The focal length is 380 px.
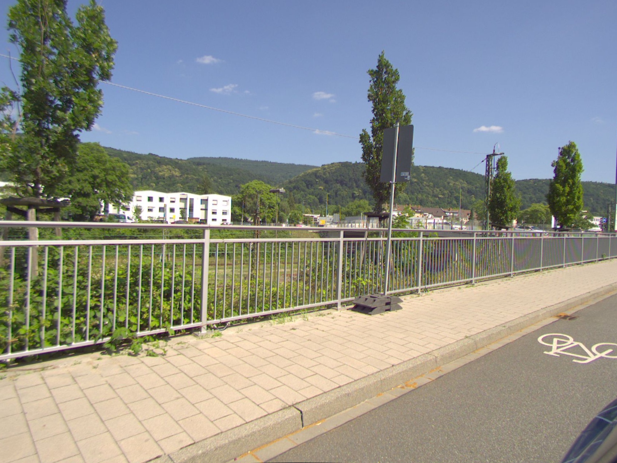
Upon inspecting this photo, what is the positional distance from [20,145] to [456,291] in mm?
7903

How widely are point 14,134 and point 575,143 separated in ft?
71.2

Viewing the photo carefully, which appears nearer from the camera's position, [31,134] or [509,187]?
[31,134]

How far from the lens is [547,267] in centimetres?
1400

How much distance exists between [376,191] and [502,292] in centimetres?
353

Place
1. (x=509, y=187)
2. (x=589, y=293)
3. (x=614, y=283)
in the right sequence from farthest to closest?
(x=509, y=187) → (x=614, y=283) → (x=589, y=293)

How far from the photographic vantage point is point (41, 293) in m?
4.63

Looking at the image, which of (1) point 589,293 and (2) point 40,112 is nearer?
(2) point 40,112

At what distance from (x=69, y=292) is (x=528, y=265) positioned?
12392mm

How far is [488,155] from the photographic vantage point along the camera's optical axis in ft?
113

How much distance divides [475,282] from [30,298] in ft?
29.6

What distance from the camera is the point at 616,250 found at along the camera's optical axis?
1998cm

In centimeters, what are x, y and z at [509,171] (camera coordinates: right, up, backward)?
(722, 206, -1389)

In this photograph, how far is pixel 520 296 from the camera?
7.93m

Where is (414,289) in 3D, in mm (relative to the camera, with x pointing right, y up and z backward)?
(2373, -1253, -8621)

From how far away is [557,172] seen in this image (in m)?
19.3

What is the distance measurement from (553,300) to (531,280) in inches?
115

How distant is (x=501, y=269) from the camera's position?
1135 centimetres

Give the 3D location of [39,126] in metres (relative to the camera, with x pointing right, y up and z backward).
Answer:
(-3.27, 1.23, -4.57)

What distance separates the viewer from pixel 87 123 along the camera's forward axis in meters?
5.15

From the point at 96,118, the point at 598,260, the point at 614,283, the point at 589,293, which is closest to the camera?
the point at 96,118

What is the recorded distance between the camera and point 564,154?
1896cm

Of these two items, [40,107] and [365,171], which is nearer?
[40,107]
